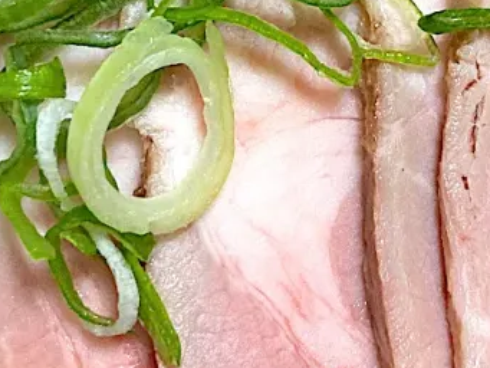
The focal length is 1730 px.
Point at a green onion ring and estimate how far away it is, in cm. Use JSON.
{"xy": [105, 107], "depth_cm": 17.4}
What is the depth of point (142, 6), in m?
0.185
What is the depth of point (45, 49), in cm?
18.4
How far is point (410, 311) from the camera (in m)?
0.180
